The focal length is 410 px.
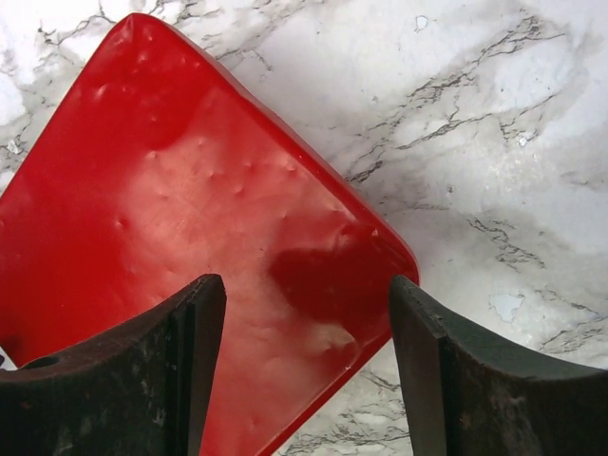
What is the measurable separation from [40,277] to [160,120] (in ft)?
0.345

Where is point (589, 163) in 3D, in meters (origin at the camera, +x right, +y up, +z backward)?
(0.134, 0.030, -0.186)

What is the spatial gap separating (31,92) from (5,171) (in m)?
0.063

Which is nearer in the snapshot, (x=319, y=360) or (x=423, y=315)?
(x=423, y=315)

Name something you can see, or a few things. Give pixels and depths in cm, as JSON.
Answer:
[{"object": "red lid", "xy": [180, 218], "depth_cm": 18.1}]

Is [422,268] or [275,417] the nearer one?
[275,417]

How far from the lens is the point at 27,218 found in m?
0.212

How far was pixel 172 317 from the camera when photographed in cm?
10.1

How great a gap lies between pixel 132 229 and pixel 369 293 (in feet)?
0.364

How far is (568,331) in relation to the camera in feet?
0.643

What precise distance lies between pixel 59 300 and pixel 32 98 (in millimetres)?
167

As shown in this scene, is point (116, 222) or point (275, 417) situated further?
point (116, 222)

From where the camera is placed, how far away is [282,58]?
0.757 feet

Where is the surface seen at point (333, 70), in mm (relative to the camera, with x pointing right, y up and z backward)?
(16, 85, -222)

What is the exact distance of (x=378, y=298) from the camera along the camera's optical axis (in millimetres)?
156

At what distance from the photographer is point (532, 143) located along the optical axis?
19.4cm

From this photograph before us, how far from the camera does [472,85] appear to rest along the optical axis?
200 millimetres

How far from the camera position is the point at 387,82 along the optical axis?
8.39 inches
